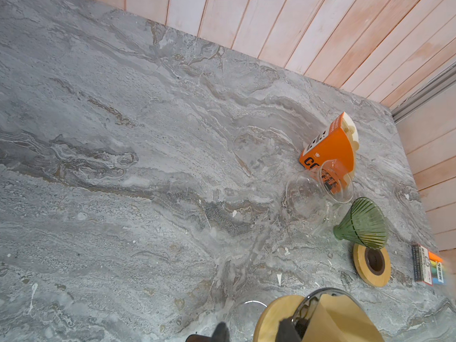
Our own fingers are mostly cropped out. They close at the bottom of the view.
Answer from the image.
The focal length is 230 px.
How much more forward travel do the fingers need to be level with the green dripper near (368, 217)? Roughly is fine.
34 centimetres
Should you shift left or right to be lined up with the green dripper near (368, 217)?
Right
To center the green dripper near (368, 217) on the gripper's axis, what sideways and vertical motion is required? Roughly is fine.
24 centimetres right / 15 centimetres down
